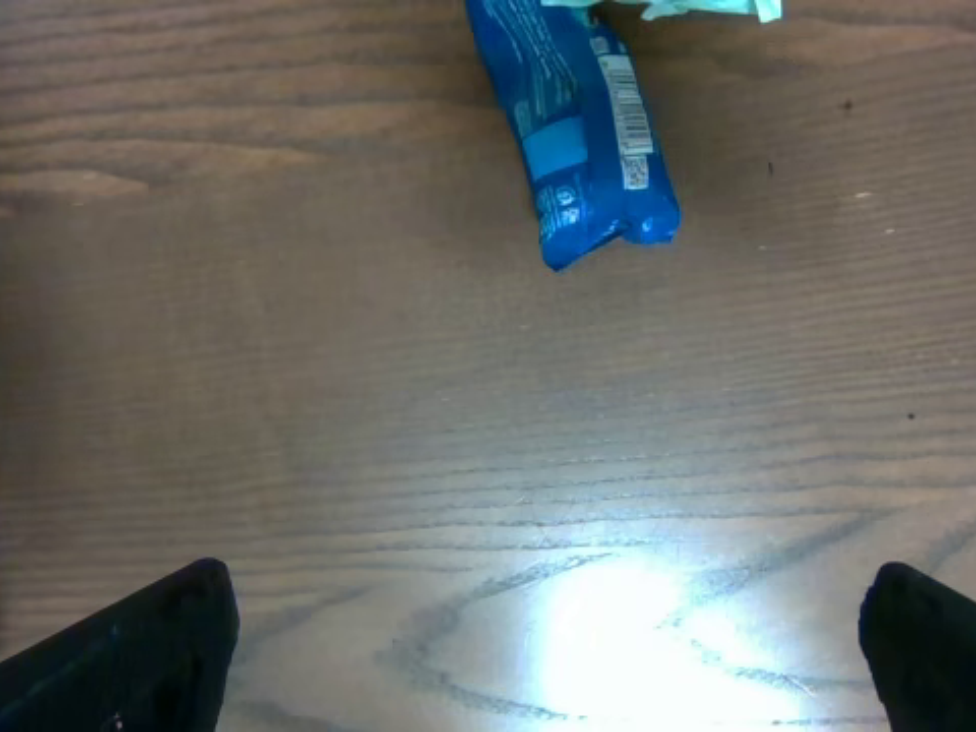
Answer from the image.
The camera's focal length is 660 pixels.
### For the blue packet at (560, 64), what's the left/right correction for the gripper?
right: 6 mm

### For the barcode at (617, 72), what's the left/right correction for the gripper?
right: 26 mm

### End effector frame, image vertical: up or down toward the barcode at (617, 72)?
up

